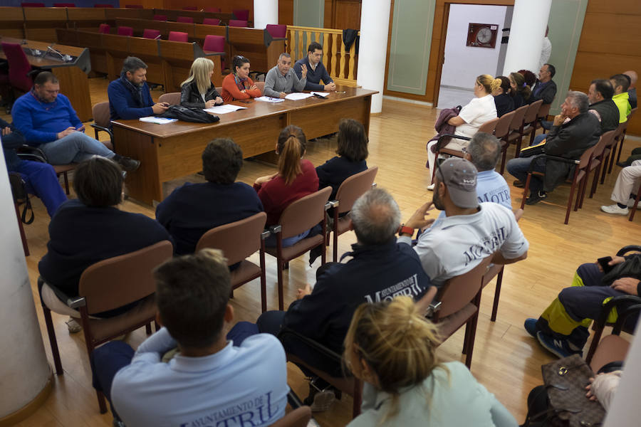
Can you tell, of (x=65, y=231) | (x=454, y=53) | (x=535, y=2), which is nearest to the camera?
(x=65, y=231)

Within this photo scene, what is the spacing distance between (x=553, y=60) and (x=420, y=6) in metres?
2.74

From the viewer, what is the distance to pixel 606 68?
7.81 metres

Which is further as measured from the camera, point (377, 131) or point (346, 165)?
point (377, 131)

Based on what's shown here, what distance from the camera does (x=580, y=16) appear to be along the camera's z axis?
7.85 metres

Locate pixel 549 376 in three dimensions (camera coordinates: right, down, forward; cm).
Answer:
(91, 65, 187)

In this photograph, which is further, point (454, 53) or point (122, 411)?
point (454, 53)

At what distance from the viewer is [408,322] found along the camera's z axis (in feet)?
3.86

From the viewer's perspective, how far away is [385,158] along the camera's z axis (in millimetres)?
6297

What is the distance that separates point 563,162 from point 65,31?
10741 mm

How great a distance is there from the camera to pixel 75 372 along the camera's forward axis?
2537 mm

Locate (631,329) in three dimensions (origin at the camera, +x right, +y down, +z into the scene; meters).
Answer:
(1.60, 0.60, 2.42)

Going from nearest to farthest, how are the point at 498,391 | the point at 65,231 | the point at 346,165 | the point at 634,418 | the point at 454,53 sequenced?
1. the point at 634,418
2. the point at 65,231
3. the point at 498,391
4. the point at 346,165
5. the point at 454,53

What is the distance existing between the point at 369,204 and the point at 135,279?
110cm

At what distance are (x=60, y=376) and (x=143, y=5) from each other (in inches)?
620

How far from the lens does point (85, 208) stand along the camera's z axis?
2.12m

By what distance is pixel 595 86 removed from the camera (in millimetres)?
4957

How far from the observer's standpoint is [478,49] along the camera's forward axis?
1099 centimetres

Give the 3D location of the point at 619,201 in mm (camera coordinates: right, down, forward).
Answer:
(3088, -121, 4848)

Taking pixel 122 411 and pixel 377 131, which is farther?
pixel 377 131

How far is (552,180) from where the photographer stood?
15.5 feet

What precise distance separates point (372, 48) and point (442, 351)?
258 inches

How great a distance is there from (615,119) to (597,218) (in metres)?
1.06
